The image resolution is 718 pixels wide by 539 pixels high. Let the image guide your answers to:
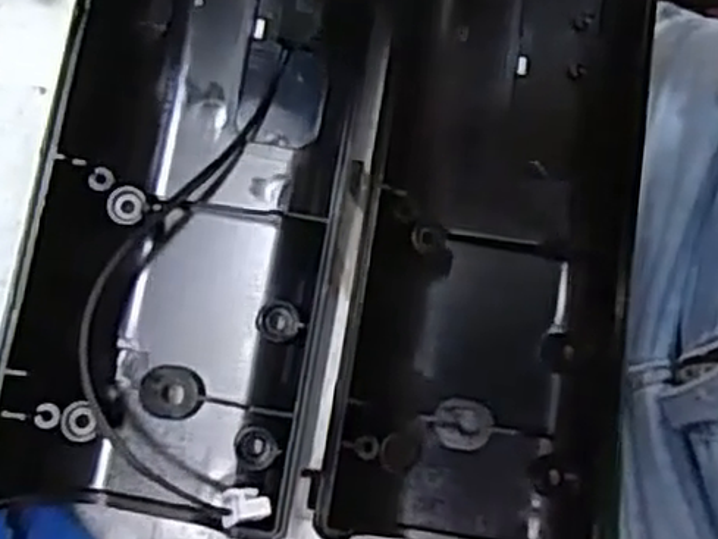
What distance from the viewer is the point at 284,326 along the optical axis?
0.794ft

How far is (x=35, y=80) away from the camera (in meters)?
0.260

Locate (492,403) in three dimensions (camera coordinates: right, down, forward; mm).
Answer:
(33, 32, 246)

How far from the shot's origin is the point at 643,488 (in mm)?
430

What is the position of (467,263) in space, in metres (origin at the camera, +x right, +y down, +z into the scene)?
(0.027, -0.002, 0.252)

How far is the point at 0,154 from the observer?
0.256 meters

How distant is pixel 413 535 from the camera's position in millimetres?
240

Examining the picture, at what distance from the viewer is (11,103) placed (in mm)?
259

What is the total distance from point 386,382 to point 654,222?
263 mm

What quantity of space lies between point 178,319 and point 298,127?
2.28 inches

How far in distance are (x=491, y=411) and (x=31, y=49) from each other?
15.2 centimetres

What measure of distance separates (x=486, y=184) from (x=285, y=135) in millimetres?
53

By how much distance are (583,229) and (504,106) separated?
3.8 centimetres

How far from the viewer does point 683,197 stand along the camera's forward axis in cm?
44.6

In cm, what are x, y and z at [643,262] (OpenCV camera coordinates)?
(13.2, -0.4, 46.3)

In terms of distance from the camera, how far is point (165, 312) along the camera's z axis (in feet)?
0.835

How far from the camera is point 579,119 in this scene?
261mm
